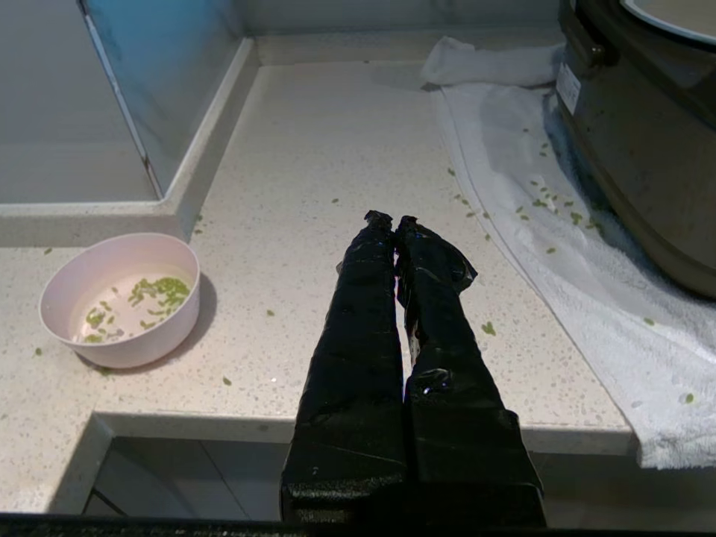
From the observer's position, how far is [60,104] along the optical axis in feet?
1.237

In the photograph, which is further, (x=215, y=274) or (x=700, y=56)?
(x=215, y=274)

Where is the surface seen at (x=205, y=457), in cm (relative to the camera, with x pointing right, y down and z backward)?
(-13.6, 16.8, -42.1)

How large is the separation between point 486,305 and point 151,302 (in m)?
0.279

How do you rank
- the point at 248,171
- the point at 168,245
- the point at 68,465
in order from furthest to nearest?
the point at 248,171
the point at 168,245
the point at 68,465

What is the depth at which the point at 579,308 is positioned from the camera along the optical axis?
39.3 centimetres

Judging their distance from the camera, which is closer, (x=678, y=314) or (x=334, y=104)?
(x=678, y=314)

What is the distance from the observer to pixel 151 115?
42.4 centimetres

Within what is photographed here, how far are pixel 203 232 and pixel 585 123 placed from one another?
372 millimetres

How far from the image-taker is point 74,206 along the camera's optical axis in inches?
17.50

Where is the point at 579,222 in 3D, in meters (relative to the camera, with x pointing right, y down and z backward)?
(0.209, -0.043, -0.464)

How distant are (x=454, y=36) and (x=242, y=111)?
1.097 ft

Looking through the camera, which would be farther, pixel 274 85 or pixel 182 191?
pixel 274 85

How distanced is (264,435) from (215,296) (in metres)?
0.131

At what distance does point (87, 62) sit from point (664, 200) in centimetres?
43.3

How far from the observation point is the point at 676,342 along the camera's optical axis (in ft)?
1.194

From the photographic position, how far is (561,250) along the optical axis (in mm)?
436

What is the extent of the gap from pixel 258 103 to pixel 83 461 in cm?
49.2

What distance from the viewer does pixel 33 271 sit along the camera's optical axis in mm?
444

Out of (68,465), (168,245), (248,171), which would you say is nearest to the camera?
(68,465)

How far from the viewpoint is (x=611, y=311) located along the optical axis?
1.270 feet

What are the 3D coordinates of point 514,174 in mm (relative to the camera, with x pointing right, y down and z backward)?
(166, -100, -521)

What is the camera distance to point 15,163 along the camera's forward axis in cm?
41.7
